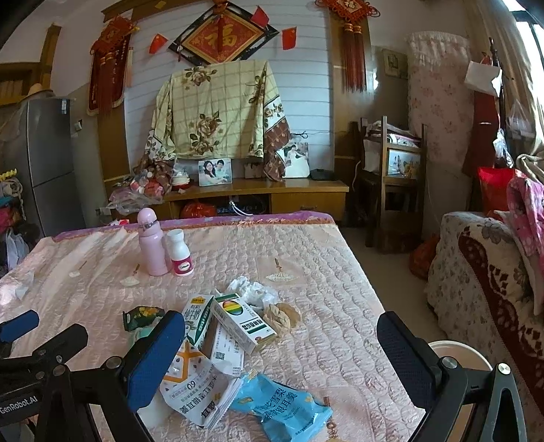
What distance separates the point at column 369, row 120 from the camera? 1.62 m
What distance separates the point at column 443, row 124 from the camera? 1.19 m
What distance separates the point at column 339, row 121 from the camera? 1.65 m
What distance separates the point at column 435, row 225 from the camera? 1.33 m
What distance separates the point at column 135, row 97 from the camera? 1.48 m
